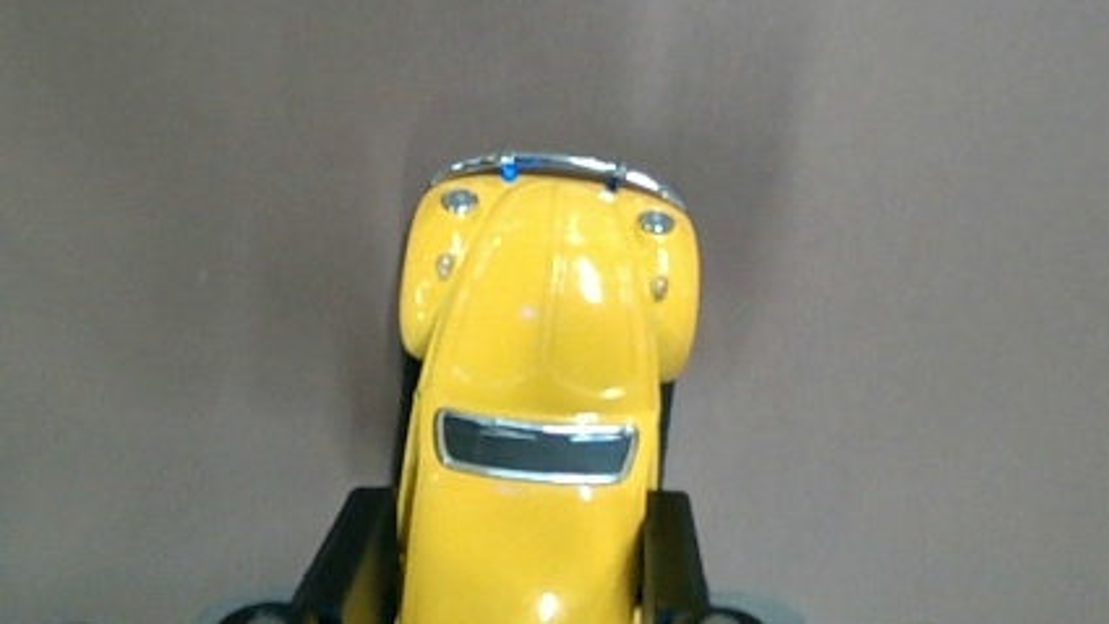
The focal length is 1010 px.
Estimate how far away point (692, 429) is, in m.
0.175
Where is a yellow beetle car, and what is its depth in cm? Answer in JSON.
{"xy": [544, 466], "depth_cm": 13.5}
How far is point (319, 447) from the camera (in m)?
0.170
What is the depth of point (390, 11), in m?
0.165
